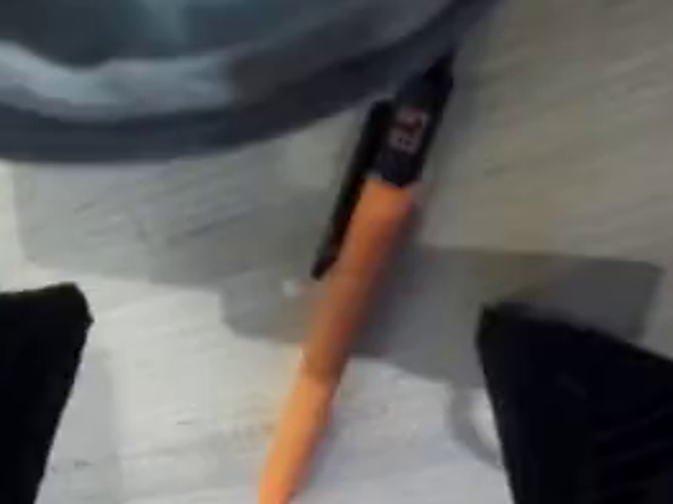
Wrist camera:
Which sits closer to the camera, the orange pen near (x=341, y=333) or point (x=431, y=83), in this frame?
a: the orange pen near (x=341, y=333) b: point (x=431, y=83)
b

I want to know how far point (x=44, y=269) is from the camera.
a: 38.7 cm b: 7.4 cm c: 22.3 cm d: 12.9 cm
c

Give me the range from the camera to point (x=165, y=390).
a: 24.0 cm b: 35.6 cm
a

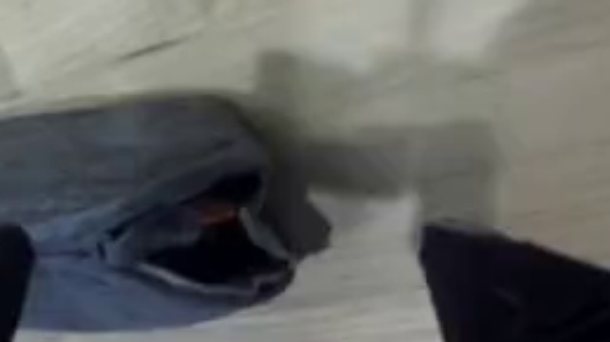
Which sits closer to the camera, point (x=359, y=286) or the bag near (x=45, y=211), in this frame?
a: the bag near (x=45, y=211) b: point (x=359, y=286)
a

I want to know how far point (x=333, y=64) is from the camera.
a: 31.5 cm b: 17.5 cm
a

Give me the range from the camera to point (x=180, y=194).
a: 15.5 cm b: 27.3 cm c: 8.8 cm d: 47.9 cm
b

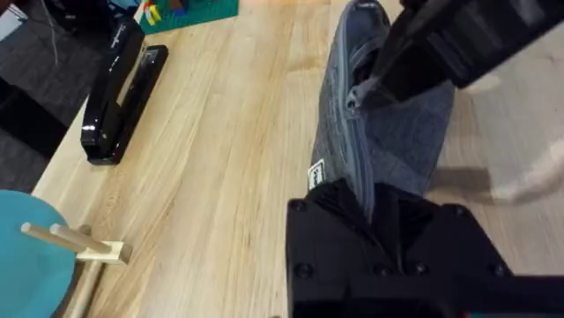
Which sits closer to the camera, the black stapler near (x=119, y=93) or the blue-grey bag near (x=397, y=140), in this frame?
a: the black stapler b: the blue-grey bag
b

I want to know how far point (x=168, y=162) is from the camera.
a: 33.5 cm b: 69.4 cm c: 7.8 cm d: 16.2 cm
a

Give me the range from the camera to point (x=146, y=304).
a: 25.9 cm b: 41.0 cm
a

